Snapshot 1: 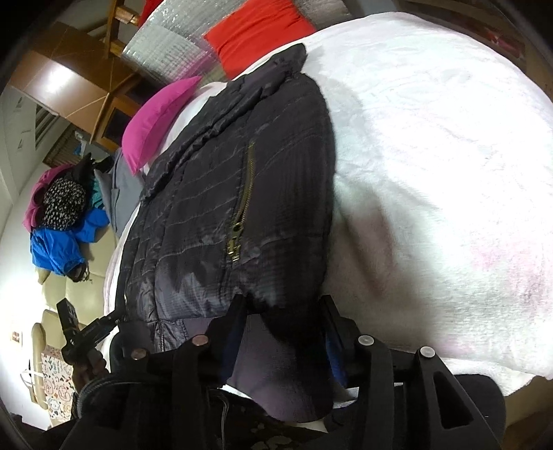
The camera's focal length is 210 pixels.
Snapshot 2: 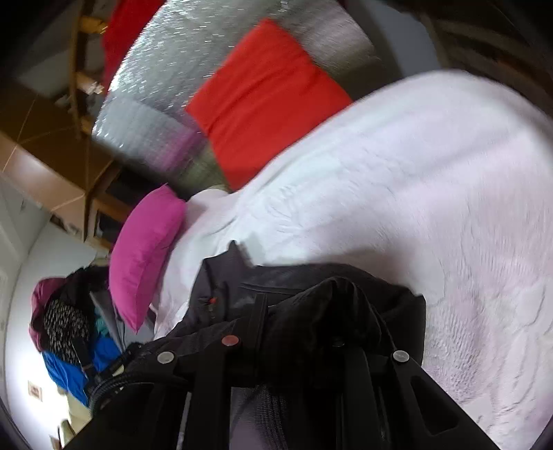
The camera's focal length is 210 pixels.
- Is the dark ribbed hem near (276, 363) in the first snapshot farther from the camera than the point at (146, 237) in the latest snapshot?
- No.
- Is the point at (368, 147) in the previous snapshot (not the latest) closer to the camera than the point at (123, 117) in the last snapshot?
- Yes.
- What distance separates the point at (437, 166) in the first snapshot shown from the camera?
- 10.9cm.
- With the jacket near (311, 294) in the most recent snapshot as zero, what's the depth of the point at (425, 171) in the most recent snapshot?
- 8.4cm.
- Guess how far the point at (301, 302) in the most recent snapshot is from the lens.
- 9.5cm.
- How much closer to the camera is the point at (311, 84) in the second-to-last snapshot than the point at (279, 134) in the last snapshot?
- 23.8cm.
